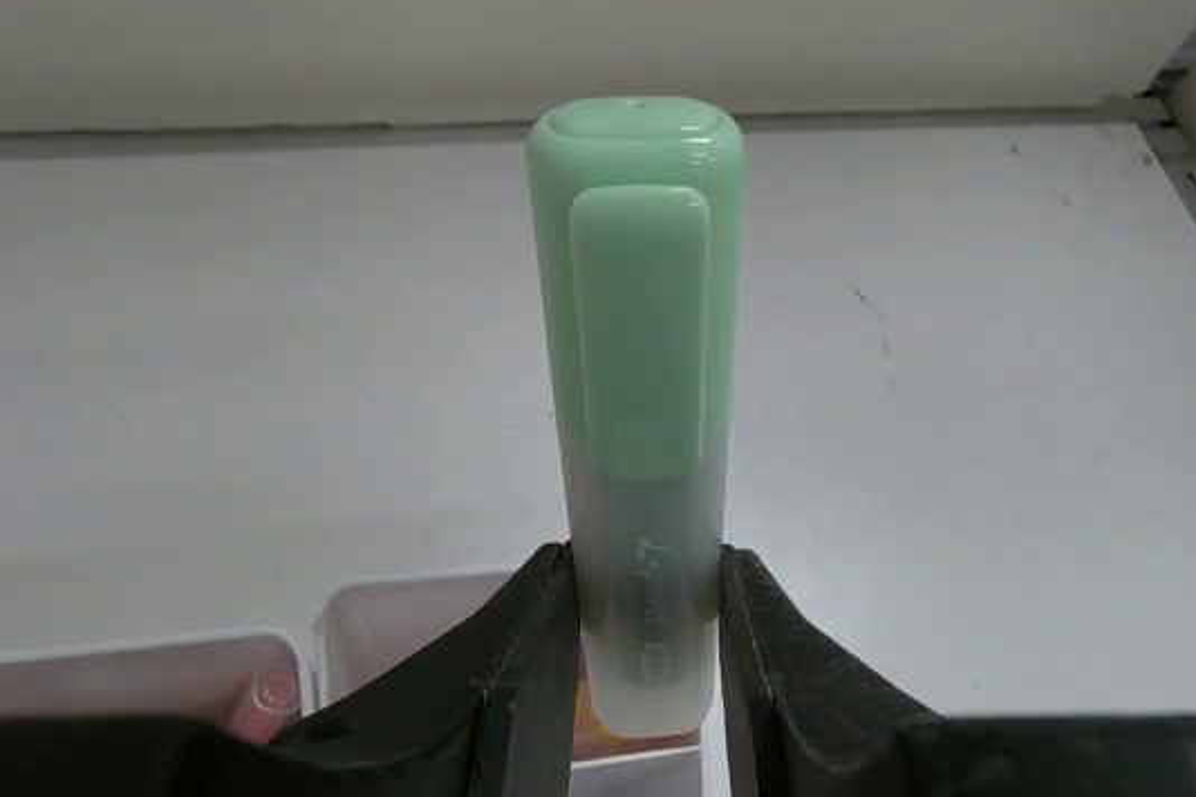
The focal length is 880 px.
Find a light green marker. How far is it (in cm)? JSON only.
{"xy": [639, 177], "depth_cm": 9.0}
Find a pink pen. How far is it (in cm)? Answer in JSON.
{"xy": [265, 708], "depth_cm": 22.0}
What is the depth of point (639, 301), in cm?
9.8
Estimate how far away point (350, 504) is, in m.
0.353
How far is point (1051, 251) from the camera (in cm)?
51.1
